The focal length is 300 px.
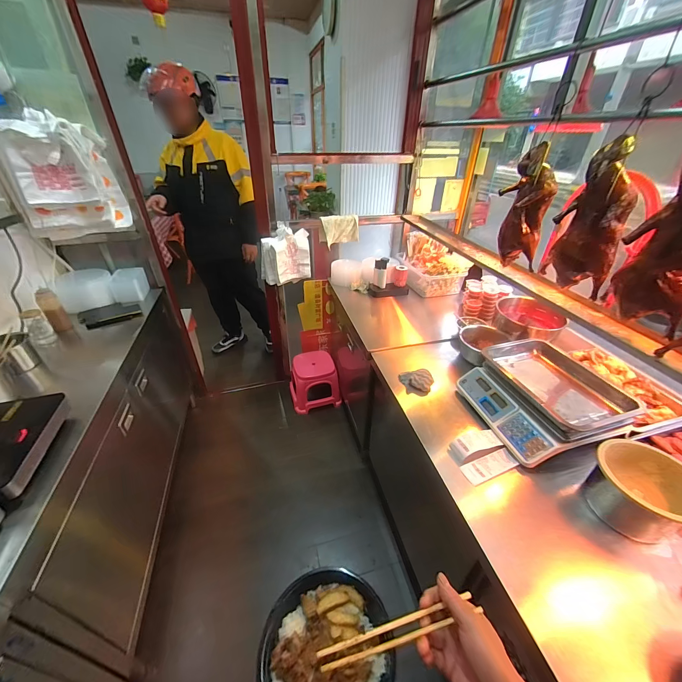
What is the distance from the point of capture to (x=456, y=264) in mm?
1664

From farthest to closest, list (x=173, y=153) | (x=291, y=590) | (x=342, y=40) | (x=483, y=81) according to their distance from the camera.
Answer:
(x=342, y=40), (x=173, y=153), (x=483, y=81), (x=291, y=590)

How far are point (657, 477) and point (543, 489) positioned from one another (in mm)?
237

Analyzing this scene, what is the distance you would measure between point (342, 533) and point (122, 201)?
1.84 meters

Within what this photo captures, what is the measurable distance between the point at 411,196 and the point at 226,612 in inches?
86.14

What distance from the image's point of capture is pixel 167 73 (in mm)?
1609

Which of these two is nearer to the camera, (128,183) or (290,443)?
(128,183)

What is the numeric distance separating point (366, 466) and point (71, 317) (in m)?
1.58

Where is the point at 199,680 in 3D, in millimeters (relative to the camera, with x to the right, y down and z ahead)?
(-506, 1209, 1075)

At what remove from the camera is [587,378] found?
3.106ft

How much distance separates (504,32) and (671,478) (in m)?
1.94

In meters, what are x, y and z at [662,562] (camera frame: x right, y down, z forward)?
(0.651, 0.449, 0.612)

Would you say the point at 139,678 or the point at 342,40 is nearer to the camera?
the point at 139,678

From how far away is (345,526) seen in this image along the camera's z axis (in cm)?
143.5

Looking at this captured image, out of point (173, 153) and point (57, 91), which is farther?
point (173, 153)

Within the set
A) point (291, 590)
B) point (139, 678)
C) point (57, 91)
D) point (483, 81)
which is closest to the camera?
point (291, 590)

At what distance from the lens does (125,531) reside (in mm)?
1087

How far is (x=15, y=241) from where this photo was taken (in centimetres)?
113.5

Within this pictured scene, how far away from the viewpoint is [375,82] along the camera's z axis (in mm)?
2062

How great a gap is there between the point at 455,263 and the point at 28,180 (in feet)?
6.20

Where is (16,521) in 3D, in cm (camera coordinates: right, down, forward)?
(-67.1, 37.3, 62.4)

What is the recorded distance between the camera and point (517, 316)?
1374 millimetres

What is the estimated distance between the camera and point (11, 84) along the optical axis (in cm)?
108.4
